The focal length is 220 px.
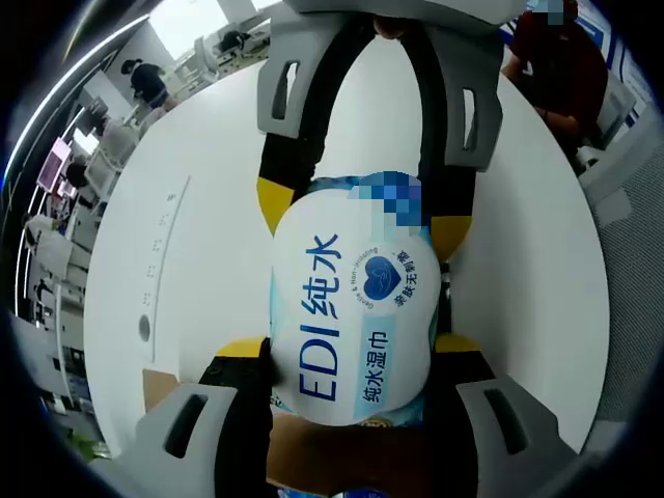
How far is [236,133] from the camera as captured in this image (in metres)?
0.293

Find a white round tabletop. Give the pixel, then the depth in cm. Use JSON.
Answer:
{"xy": [208, 208], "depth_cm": 24.1}

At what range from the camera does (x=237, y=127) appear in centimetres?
30.0

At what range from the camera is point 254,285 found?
187 millimetres

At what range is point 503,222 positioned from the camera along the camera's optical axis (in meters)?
0.159

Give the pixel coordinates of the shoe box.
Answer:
[156, 386]

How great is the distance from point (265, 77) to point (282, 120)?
0.024 m

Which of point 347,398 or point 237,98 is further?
point 237,98

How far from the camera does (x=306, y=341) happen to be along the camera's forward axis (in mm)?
85

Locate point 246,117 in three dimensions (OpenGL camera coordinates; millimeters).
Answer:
(-160, 207, -305)

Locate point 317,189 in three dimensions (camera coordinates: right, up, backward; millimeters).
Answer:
(-11, 24, -103)

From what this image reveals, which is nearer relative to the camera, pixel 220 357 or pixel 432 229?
pixel 220 357

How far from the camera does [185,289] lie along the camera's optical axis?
0.205 m

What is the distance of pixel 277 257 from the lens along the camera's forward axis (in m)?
0.100

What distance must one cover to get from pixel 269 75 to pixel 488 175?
208 mm

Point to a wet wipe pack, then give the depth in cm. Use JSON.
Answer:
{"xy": [353, 311], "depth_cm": 8.3}

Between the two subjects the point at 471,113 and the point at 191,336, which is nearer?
the point at 191,336

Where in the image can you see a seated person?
[565,62]

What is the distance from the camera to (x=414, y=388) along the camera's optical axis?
7.0 centimetres
